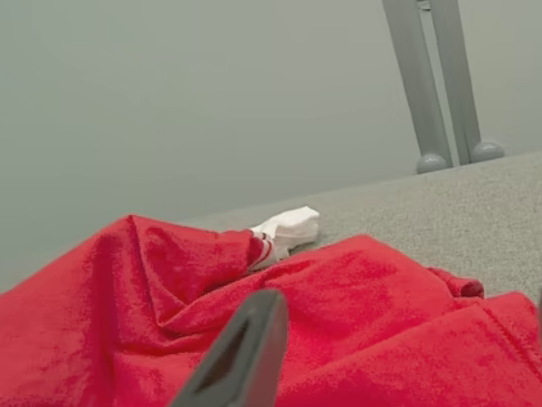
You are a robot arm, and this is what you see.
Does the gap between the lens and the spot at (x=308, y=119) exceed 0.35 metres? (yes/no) Yes
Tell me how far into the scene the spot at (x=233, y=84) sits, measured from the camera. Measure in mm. 781 millimetres
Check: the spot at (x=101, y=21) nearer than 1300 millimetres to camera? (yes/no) Yes
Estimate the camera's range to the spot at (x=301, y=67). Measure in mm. 753 millimetres
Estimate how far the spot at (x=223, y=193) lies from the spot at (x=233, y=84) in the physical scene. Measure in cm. 15.1 centimetres
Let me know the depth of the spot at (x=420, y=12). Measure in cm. 70.1 centimetres
